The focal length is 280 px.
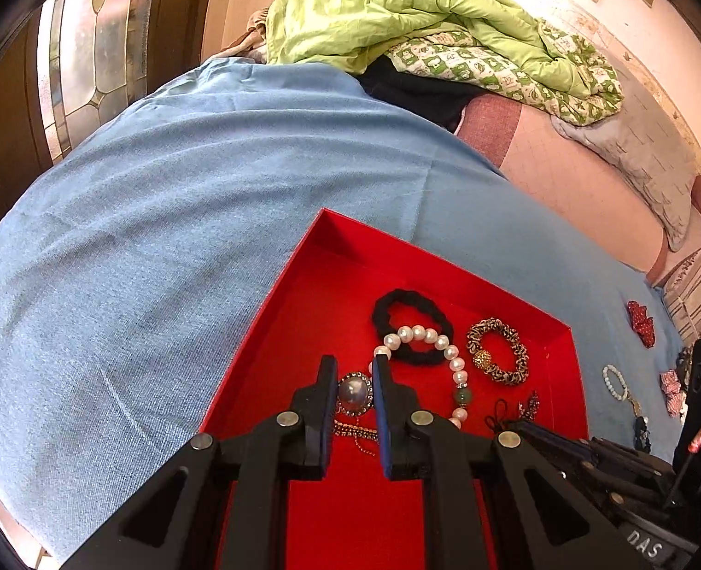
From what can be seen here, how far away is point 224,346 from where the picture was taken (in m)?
0.143

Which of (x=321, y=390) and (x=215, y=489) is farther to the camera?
(x=321, y=390)

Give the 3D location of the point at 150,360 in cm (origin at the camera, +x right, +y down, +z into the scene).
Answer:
(-11.0, 4.0, 12.3)

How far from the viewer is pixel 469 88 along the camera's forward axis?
1.477ft

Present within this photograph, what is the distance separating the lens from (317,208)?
0.237 meters

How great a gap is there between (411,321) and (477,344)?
0.053m

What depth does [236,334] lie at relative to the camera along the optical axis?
14.9 centimetres

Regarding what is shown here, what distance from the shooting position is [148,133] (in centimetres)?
21.8

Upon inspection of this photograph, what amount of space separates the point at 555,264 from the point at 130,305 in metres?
0.470

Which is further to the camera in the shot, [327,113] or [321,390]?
[327,113]

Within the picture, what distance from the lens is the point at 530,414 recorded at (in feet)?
0.508

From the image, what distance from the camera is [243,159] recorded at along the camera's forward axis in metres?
0.241

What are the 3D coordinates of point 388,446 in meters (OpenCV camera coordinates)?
(0.010, 0.045, 0.069)

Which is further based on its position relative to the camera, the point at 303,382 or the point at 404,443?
the point at 303,382

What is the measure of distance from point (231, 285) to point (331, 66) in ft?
1.589

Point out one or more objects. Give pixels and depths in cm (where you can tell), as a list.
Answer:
- gold chain (353,432)
- green quilt (404,29)
- black hair tie (404,300)
- blue cloth (172,212): 18.3 cm
- small white bead bracelet (614,381)
- round grey brooch (353,393): 11.1 cm

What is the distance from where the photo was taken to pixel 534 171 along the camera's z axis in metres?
0.482

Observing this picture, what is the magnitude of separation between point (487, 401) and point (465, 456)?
0.424ft
